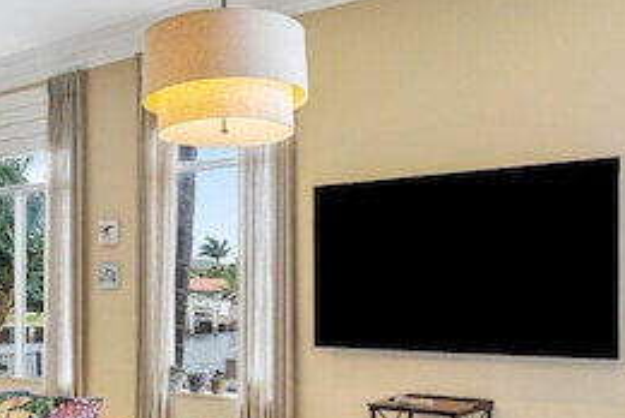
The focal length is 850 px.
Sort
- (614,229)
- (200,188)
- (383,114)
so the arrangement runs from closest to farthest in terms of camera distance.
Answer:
1. (614,229)
2. (383,114)
3. (200,188)

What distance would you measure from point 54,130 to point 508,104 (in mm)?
3868

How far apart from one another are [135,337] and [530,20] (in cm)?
358

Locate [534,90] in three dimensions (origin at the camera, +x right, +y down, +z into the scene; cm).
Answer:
(120, -63, 496)

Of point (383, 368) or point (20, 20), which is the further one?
point (20, 20)

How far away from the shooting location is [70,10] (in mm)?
6338

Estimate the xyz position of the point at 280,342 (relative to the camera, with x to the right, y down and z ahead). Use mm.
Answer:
(-223, 895, 5647)

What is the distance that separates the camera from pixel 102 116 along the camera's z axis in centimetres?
691

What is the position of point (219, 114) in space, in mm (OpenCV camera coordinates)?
(-329, -324, 3012)

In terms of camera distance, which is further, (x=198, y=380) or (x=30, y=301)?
(x=30, y=301)

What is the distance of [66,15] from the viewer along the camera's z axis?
644cm

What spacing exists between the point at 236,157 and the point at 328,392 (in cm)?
184

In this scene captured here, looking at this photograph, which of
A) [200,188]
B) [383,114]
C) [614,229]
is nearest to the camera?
[614,229]

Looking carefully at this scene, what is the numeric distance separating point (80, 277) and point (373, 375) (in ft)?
9.18

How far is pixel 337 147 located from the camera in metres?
5.64

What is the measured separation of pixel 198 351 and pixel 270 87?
3649mm

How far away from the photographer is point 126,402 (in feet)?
21.5

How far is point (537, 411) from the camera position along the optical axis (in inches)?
188

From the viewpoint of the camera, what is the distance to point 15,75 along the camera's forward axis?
760cm

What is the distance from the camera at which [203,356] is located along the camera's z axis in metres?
6.31

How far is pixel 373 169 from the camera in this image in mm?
5481

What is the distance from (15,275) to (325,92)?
3.64m
